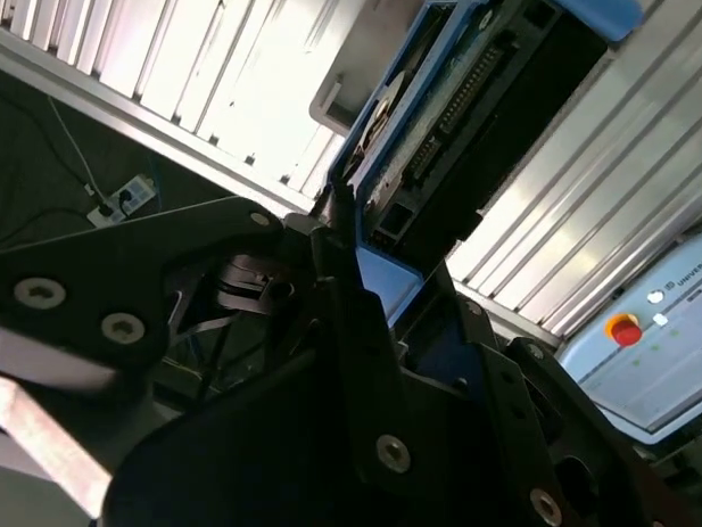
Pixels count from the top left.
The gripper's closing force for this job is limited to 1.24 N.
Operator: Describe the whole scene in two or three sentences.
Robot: A black mechanical gripper fills the lower part of the view, reaching toward a blue-framed device with exposed electronic parts. The device is over a shiny, grooved metal surface. A light-coloured control panel is off to one side, and cables lie in the dark area on the other.
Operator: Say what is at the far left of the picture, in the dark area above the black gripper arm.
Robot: There is a small white power strip or adapter with cables attached to it.
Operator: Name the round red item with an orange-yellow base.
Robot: A push button, like an emergency stop
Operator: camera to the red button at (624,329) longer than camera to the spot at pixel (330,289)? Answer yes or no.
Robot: Yes
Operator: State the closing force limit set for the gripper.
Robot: 1.24 N
